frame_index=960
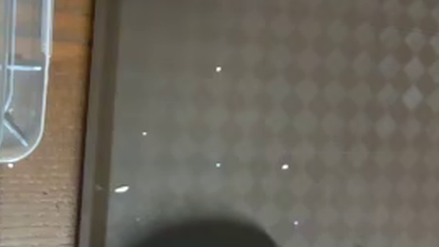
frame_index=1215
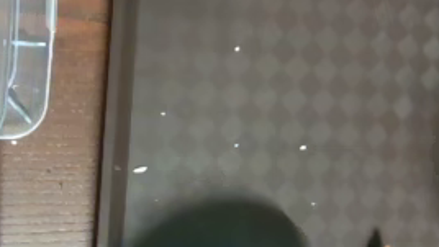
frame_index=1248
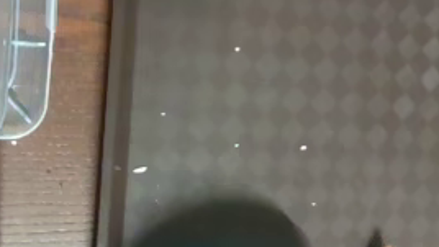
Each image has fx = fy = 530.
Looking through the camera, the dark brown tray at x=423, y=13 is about 330mm away.
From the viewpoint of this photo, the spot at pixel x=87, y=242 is 271mm away.
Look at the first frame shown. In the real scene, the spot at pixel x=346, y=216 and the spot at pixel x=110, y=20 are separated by 176mm, point to point.
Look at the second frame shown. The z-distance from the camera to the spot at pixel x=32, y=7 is 253mm.
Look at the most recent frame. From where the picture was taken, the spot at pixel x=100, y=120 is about 269mm away.
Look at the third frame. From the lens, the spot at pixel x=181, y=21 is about 279mm away.
